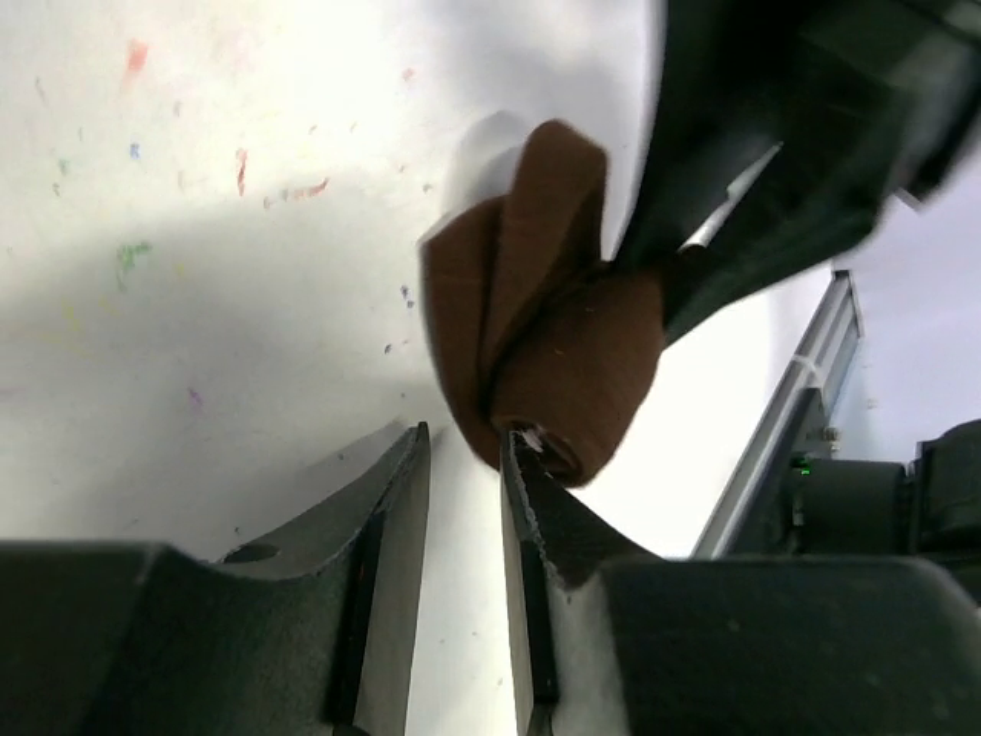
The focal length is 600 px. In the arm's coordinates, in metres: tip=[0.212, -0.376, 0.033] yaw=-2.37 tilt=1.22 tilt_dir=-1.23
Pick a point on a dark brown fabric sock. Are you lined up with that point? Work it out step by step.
Dark brown fabric sock: pixel (546, 341)
Where the gripper would land, going straight down: (407, 443)
Offset right in the image ≈ 0.026 m
Offset up in the image ≈ 0.029 m
Image right, in the arm's axes = (cos(yaw), sin(yaw)) = (cos(-2.37), sin(-2.37)) = (-0.717, -0.697)
Image up, in the arm's axes = (-sin(yaw), cos(yaw)) = (0.697, -0.717)
Move = offset right · image right + offset up · image up = 0.026 · (-0.717, -0.697) + 0.029 · (0.697, -0.717) = (0.002, -0.039) m
Goal = tip + move = (0.212, -0.376) + (0.002, -0.039) = (0.214, -0.415) m
Length of the move = √(0.002² + (-0.039)²) = 0.039 m
Lined up (within 0.02 m)? 0.039 ≥ 0.02, so no
